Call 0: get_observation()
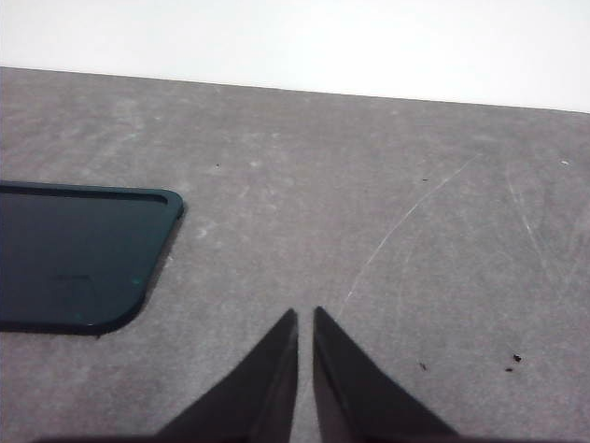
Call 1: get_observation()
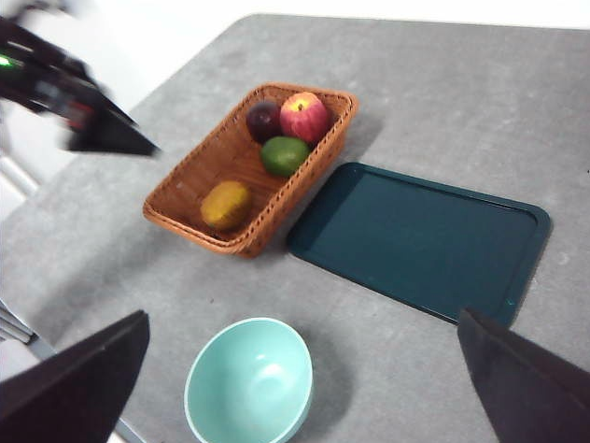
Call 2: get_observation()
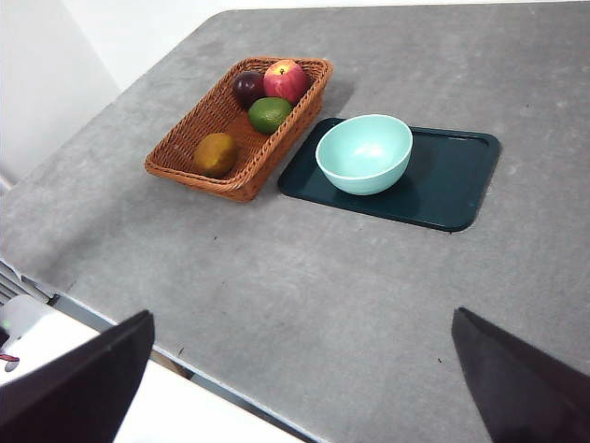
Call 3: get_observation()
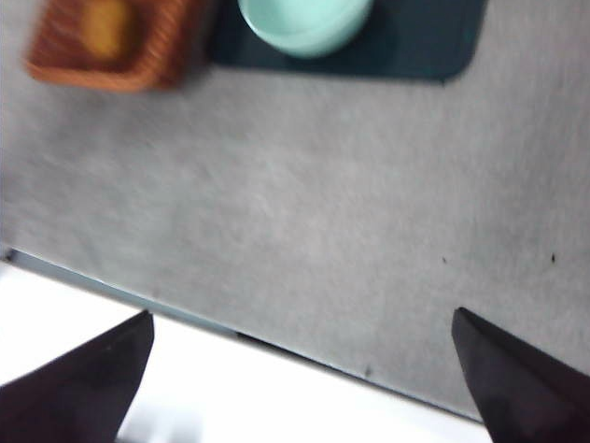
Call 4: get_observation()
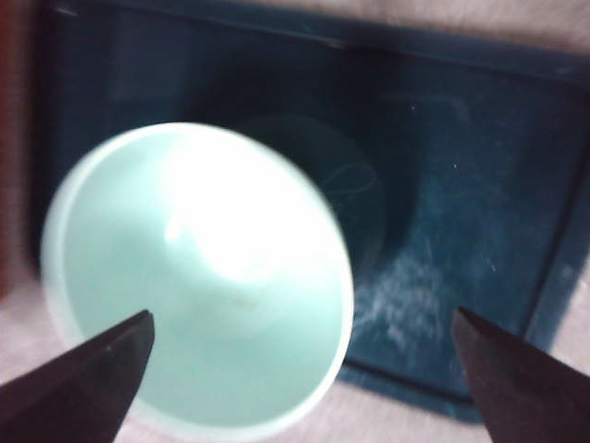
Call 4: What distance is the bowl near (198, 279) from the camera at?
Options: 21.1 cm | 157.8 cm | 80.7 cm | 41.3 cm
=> 21.1 cm
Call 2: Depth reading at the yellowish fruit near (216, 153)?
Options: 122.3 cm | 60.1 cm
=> 60.1 cm
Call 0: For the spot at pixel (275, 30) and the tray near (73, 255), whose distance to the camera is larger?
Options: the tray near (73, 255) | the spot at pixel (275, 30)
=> the spot at pixel (275, 30)
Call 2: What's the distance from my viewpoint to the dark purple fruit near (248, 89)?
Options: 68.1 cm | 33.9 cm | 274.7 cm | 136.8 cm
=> 68.1 cm
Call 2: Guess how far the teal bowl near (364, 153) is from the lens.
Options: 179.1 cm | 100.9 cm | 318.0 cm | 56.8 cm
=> 56.8 cm
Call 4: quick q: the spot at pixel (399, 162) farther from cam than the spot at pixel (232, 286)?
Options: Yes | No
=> No
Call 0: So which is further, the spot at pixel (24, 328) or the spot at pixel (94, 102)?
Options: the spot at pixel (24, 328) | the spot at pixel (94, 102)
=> the spot at pixel (94, 102)
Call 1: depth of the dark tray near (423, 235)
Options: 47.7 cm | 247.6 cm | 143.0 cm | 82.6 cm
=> 47.7 cm
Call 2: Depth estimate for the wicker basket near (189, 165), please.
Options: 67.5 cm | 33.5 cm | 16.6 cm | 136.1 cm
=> 67.5 cm
